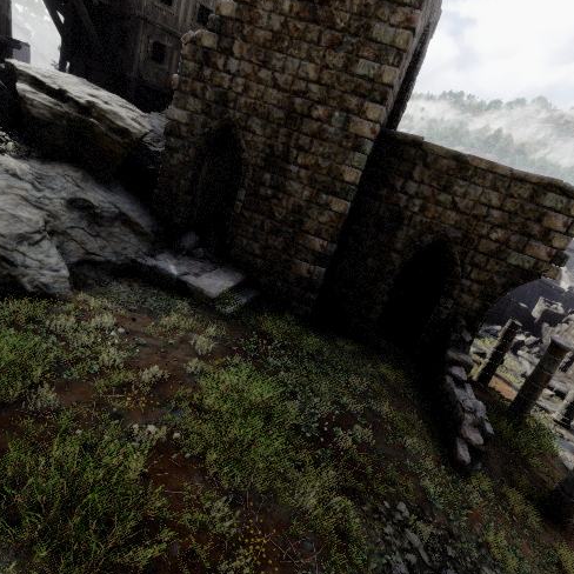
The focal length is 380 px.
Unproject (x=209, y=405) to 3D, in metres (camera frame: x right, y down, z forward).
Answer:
(-1.21, 1.88, 5.91)

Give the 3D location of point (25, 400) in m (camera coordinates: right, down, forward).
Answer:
(-3.35, 1.46, 4.83)

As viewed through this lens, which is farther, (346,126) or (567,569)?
(346,126)

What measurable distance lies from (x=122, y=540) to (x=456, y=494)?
6.34 meters

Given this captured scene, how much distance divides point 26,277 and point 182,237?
5.47m

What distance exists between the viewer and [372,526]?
5252 mm

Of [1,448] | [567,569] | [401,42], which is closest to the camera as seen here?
[1,448]

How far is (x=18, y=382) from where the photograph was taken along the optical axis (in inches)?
188

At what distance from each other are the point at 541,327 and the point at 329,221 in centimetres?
2227

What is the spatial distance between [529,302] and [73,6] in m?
36.9

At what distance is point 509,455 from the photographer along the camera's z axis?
33.1 feet

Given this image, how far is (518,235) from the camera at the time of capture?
10410 millimetres

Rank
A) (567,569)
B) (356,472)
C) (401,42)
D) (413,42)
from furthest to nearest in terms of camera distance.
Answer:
(413,42)
(401,42)
(567,569)
(356,472)

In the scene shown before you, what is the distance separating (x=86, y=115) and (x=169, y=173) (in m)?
2.59

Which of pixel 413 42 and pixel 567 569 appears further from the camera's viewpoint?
pixel 413 42

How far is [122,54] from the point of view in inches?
805

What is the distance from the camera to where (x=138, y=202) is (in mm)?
12087

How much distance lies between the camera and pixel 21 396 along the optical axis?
185 inches

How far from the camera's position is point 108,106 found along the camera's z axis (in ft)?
38.4

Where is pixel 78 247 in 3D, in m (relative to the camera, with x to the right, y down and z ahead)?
(-4.96, -0.92, 9.04)

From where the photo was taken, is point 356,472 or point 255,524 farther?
point 356,472

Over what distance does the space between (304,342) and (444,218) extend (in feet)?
18.1

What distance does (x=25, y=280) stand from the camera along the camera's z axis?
7152 mm
